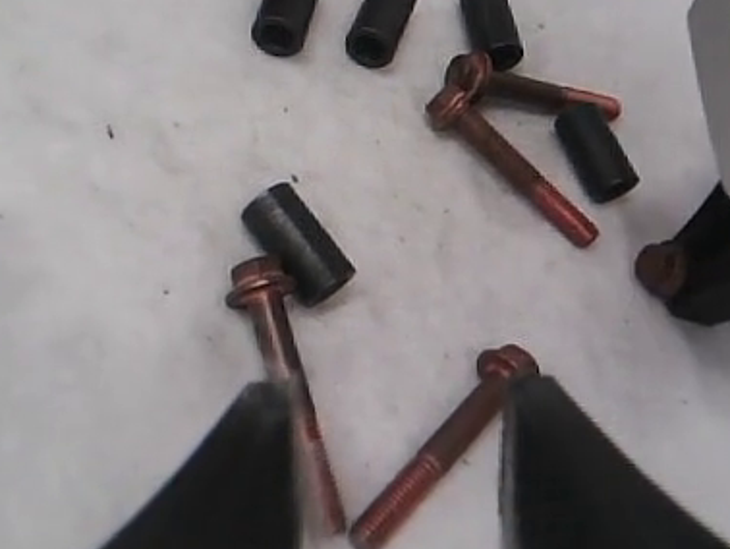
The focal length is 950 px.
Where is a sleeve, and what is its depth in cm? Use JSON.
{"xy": [298, 240], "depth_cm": 26.6}
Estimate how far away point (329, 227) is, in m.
0.289
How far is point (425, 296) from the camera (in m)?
0.289
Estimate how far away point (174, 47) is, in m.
0.300
